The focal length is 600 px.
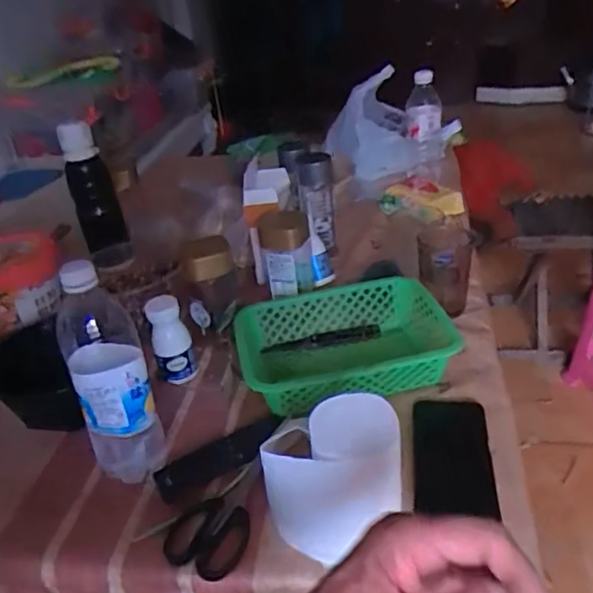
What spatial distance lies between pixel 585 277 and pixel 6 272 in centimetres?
115.5

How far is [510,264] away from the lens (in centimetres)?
166.9

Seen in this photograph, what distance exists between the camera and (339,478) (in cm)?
46.2

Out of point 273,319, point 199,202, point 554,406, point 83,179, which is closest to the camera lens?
point 273,319

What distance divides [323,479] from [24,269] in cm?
55.2

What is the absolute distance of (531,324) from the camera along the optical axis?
1470mm

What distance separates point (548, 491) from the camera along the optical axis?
1056 millimetres

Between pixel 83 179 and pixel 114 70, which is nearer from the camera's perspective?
pixel 83 179

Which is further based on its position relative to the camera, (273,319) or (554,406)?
(554,406)

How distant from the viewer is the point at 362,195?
111.0 centimetres

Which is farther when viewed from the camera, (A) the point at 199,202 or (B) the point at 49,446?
(A) the point at 199,202

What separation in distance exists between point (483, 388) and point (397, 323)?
0.144 meters

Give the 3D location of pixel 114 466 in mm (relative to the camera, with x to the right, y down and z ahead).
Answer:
(-194, 180, 637)

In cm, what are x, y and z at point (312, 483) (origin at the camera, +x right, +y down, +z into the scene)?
(1.3, 14.6, 47.1)

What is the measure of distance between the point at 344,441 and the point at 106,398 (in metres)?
0.239

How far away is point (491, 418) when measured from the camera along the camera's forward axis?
64.0cm

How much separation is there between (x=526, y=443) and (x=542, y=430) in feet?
0.141

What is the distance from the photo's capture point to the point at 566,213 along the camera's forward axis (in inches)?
54.31

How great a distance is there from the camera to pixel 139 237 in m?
1.044

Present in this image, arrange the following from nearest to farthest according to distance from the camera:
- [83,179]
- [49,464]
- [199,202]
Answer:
[49,464]
[83,179]
[199,202]

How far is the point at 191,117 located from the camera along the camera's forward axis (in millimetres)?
2000

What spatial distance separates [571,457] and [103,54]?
4.780 feet

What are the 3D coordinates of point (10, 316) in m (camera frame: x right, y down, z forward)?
(-0.390, 0.027, 0.819)
